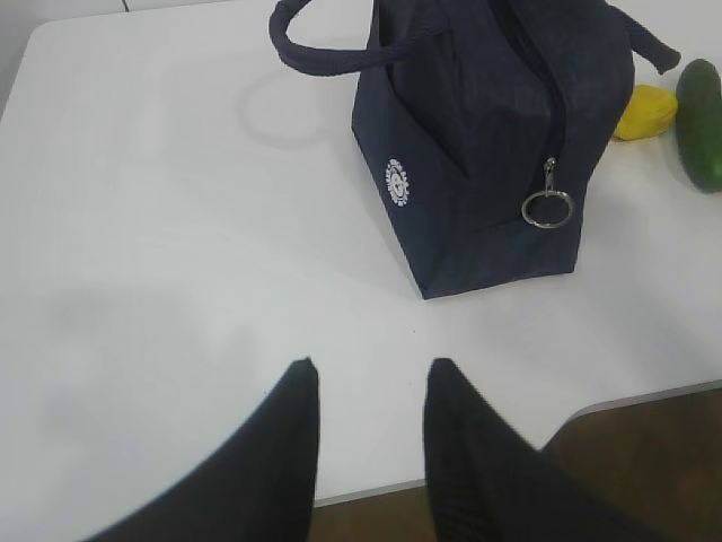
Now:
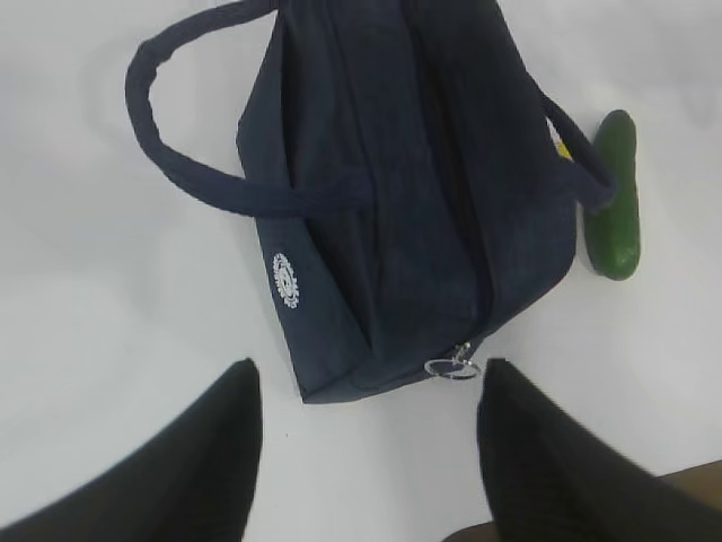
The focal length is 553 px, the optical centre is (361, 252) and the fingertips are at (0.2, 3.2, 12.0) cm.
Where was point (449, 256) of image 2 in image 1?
[519, 71]
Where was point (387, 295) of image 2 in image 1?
[469, 99]
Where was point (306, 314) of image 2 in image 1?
[415, 201]
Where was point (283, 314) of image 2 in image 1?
[397, 219]
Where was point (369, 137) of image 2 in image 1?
out of view
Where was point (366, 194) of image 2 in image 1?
[441, 23]
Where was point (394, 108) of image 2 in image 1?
out of view
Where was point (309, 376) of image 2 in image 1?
[424, 267]
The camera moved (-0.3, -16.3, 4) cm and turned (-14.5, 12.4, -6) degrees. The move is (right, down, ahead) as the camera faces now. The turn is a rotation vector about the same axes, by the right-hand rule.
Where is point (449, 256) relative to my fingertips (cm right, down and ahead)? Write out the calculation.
Same point in image 1: (519, 71)
Lens distortion: small
With the camera's turn undone = (519, 71) rotated by (14.5, -12.4, 6) degrees = (433, -76)
Disparity in y = -76 − 256 = -332 px
Pixels from centre = -76 − 252 = -328 px
Depth = (focal length × move down − pixels from centre × move ahead) / disparity = (553 × (-16.3) − (-328) × 4) / (-332) = (-9013.9 − (-1312)) / (-332) = -7701.9 / (-332) = 23.2 cm
Right of the camera = (x − centre x) × depth / focal length = (449 − 361) × 23.2 / 553 = 3.7 cm
Down from the camera = (y − centre y) × depth / focal length = (256 − 252) × 23.2 / 553 = 0.2 cm
From the fingertips = (right, down, depth) − fingertips = (3.7, 0.2, 23.2) − (0.2, 3.2, 12.0) = (3.5, -3.0, 11.2) cm
Between the fingers? no
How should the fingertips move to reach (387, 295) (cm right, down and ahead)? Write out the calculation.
Same point in image 1: (469, 99)
Lens distortion: small
With the camera's turn undone = (469, 99) rotated by (14.5, -12.4, 6) degrees = (377, -54)
Disparity in y = -54 − 295 = -349 px
Pixels from centre = -54 − 252 = -306 px
Depth = (focal length × move down − pixels from centre × move ahead) / disparity = (553 × (-16.3) − (-306) × 4) / (-349) = (-9013.9 − (-1224)) / (-349) = -7789.9 / (-349) = 22.3 cm
Right of the camera = (x − centre x) × depth / focal length = (387 − 361) × 22.3 / 553 = 1.0 cm
Down from the camera = (y − centre y) × depth / focal length = (295 − 252) × 22.3 / 553 = 1.7 cm
From the fingertips = (right, down, depth) − fingertips = (1.0, 1.7, 22.3) − (0.2, 3.2, 12.0) = (0.8, -1.5, 10.3) cm
Between the fingers? no
